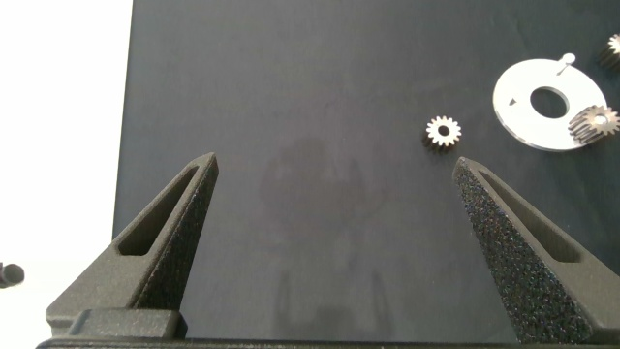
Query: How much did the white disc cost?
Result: Can't tell from the photo.
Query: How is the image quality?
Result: The image is slightly soft, with an overexposed white area on the left.
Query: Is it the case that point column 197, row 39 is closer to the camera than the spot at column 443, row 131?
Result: nope
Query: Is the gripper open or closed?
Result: It's open.
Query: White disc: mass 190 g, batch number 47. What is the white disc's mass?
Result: 190 g
